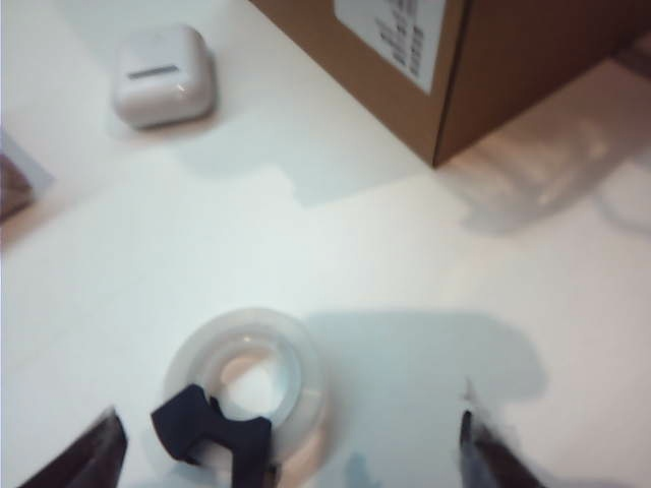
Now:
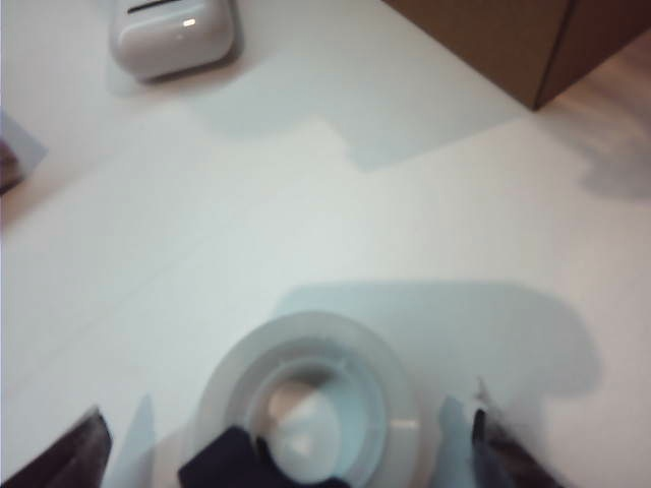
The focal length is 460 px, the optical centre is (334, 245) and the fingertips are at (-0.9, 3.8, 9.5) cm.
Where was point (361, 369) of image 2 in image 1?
[287, 348]
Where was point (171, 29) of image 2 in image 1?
[162, 93]
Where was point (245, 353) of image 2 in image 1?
[204, 334]
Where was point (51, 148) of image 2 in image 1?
[58, 178]
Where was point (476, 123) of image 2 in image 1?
[391, 174]
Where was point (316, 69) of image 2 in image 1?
[275, 126]
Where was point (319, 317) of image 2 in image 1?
[261, 311]
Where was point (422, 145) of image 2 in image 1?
[350, 190]
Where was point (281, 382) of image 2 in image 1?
[230, 357]
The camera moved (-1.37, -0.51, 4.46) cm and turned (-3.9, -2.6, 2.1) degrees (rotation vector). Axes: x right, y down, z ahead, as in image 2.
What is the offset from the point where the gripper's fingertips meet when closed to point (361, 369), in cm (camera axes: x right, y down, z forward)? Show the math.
Same point in image 1: (287, 348)
Lens distortion: small
With the camera's turn undone = (287, 348) rotated by (3.9, 2.6, -2.1) degrees = (312, 317)
Parallax in y = 317 - 369 = -52 px
Pixels from centre = 317 - 245 = 72 px
Depth = (focal length * move down - pixels from centre * move ahead) / parallax = (460 * (-0.51) - 72 * 4.46) / (-52) = (-234.6 - 321.12) / (-52) = -555.72 / (-52) = 10.7 cm
Right of the camera = (x - centre x) * depth / focal length = (361 - 334) * 10.7 / 460 = 0.6 cm
Down from the camera = (y - centre y) * depth / focal length = (369 - 245) * 10.7 / 460 = 2.9 cm
From the fingertips = (right, down, depth) - fingertips = (0.6, 2.9, 10.7) - (-0.9, 3.8, 9.5) = (1.5, -0.9, 1.2) cm
Between the fingers? no
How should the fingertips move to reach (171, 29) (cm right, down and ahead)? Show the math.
Same point in image 1: (162, 93)
Lens distortion: small
With the camera's turn undone = (162, 93) rotated by (3.9, 2.6, -2.1) degrees = (175, 66)
Parallax in y = 66 - 29 = 37 px
Pixels from centre = 66 - 245 = -179 px
Depth = (focal length * move down - pixels from centre * move ahead) / parallax = (460 * (-0.51) - (-179) * 4.46) / 37 = (-234.6 - (-798.34)) / 37 = 563.74 / 37 = 15.2 cm
Right of the camera = (x - centre x) * depth / focal length = (171 - 334) * 15.2 / 460 = -5.4 cm
Down from the camera = (y - centre y) * depth / focal length = (29 - 245) * 15.2 / 460 = -7.1 cm
From the fingertips = (right, down, depth) - fingertips = (-5.4, -7.1, 15.2) - (-0.9, 3.8, 9.5) = (-4.5, -10.9, 5.7) cm
Between the fingers? no
